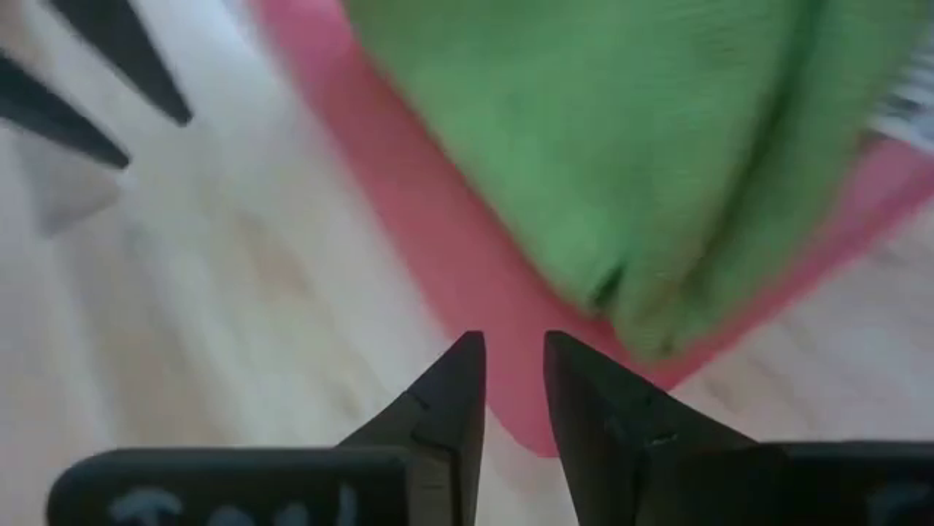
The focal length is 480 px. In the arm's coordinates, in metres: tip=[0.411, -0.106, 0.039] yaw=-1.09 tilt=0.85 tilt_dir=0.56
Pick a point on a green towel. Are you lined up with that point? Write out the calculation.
Green towel: at (647, 123)
Going straight down, the gripper lands at: (514, 398)
Gap right in the picture: about 0.043 m
Gap up in the picture: about 0.070 m
Picture right, in the arm's axes = (cos(yaw), sin(yaw)) = (cos(-1.09), sin(-1.09)) = (0.462, -0.887)
Picture up, in the arm's axes = (-sin(yaw), cos(yaw)) = (0.887, 0.462)
Move = gap right * picture right + gap up * picture up = 0.043 * (0.462, -0.887) + 0.070 * (0.887, 0.462) = (0.082, -0.006) m
New position = tip + move = (0.411, -0.106) + (0.082, -0.006) = (0.493, -0.112) m
Distance to move = sqrt(0.082^2 + (-0.006)^2) = 0.082 m
Lined up (within 0.02 m)? 0.082 >= 0.02, so no
